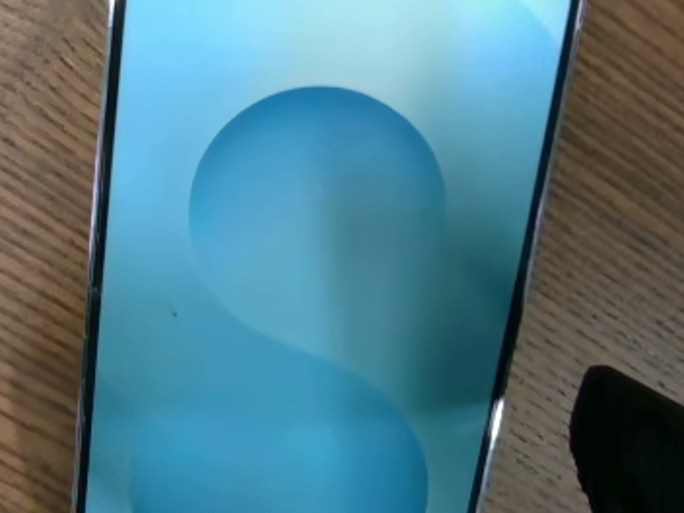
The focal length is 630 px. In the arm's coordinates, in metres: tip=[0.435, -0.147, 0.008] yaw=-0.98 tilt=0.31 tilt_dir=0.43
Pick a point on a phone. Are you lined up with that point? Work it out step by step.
Phone: at (344, 39)
Spot straight below the gripper: (270, 367)
Error right in the image ≈ 0.011 m
Error up in the image ≈ 0.054 m
Image right, in the arm's axes = (cos(yaw), sin(yaw)) = (cos(-0.98), sin(-0.98)) = (0.557, -0.830)
Image up, in the arm's axes = (-sin(yaw), cos(yaw)) = (0.830, 0.557)
Move = error right * image right + error up * image up = 0.011 * (0.557, -0.830) + 0.054 * (0.830, 0.557) = (0.051, 0.021) m
Goal = tip + move = (0.435, -0.147) + (0.051, 0.021) = (0.486, -0.126) m
Distance to move = sqrt(0.051^2 + 0.021^2) = 0.055 m
Lined up (within 0.02 m)? 0.055 >= 0.02, so no
